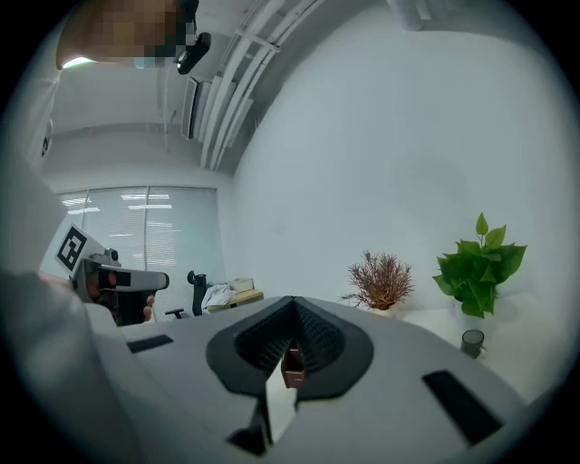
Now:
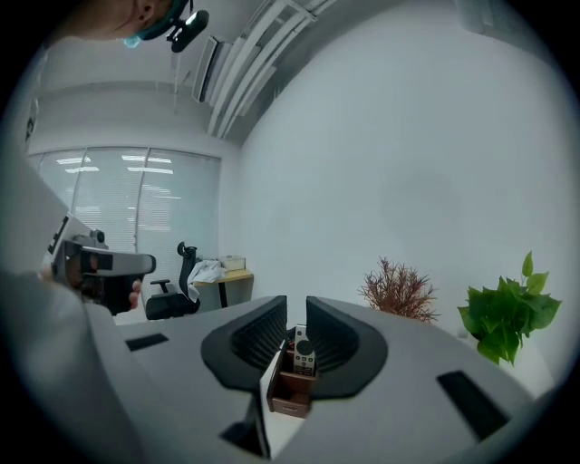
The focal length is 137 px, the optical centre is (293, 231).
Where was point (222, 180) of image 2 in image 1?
[220, 209]
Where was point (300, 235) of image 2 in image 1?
[297, 246]
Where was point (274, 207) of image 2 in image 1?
[271, 227]
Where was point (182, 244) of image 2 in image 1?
[192, 272]
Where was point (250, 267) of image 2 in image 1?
[258, 287]
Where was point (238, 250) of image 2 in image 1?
[245, 272]
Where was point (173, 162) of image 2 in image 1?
[172, 197]
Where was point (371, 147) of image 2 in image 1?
[340, 162]
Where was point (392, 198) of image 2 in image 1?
[363, 200]
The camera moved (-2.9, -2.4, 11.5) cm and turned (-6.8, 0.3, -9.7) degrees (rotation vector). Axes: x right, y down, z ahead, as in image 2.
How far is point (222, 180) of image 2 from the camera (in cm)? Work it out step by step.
In image 1: (220, 209)
Lens distortion: too large to triangulate
Depth ≈ 182.3 cm
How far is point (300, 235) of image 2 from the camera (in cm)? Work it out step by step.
In image 1: (297, 246)
Lens distortion: small
With the camera's turn undone = (297, 246) rotated by (6.8, -0.3, 9.7) degrees = (295, 230)
Parallax in x = 295 - 300 = -5 px, too small to triangulate
Depth ≈ 81.0 cm
